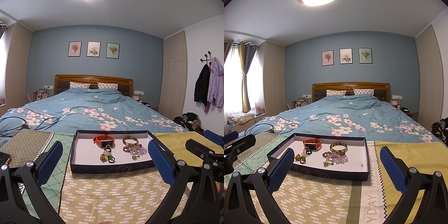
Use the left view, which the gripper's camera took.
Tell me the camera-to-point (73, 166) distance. 21 cm
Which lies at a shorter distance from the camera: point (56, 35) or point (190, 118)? point (190, 118)
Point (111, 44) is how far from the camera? 215 cm
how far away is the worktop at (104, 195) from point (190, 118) 180 cm
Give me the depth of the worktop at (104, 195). 17 cm
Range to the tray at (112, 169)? 23 cm
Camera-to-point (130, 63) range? 233 cm
